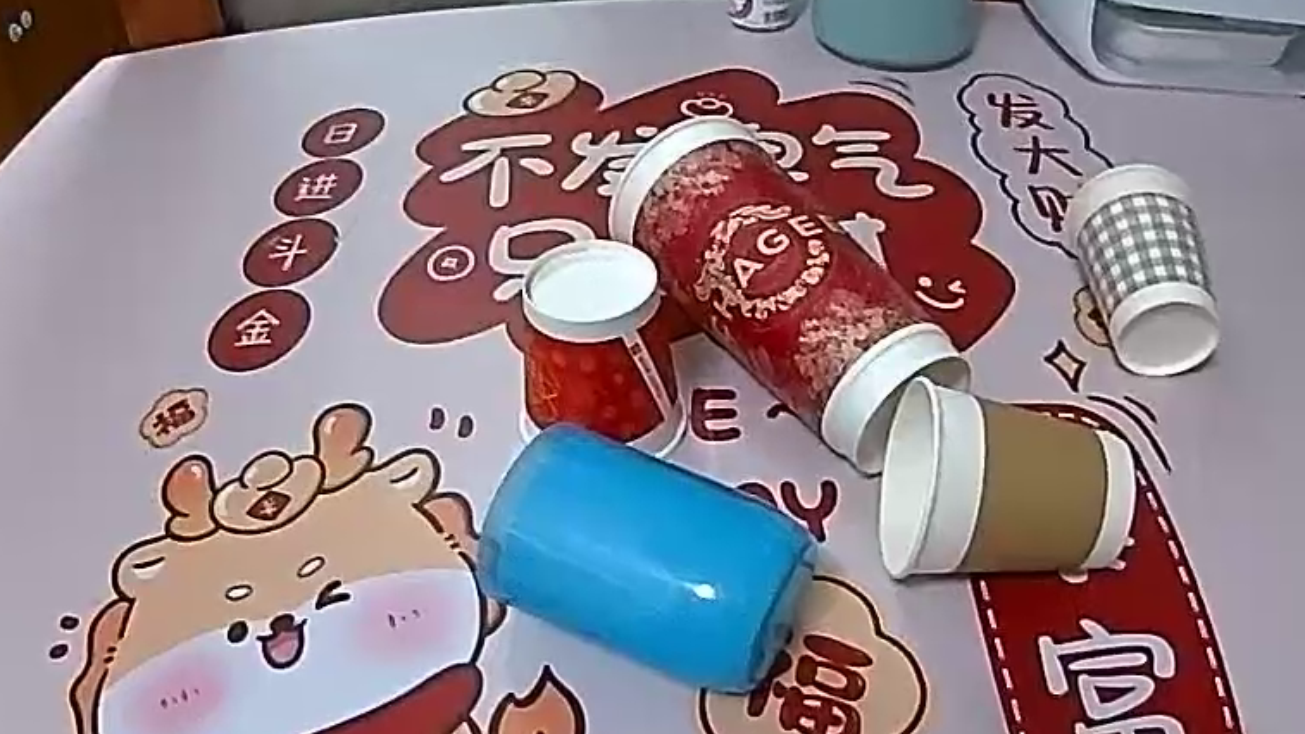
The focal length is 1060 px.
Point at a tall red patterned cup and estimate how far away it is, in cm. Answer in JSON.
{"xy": [788, 288], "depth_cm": 42.1}
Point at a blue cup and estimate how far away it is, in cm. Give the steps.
Location: (642, 560)
Edge pixels: (606, 649), (685, 469)
Size in the image = √((685 - 606)² + (649 - 469)²) = 197 px
Physical size ≈ 6.7 cm
Depth = focal length · physical size / size in the image = 1060 · 6.7 / 197 = 36.1 cm
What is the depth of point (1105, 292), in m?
0.468
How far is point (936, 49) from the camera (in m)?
0.684
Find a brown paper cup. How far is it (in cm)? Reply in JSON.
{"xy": [1004, 483], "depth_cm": 35.9}
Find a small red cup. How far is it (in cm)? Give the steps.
Location: (593, 345)
Edge pixels: (518, 343), (669, 339)
Size in the image = √((669 - 518)² + (343 - 339)²) = 151 px
Physical size ≈ 6.0 cm
Depth = focal length · physical size / size in the image = 1060 · 6.0 / 151 = 42.1 cm
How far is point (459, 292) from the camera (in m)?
0.533
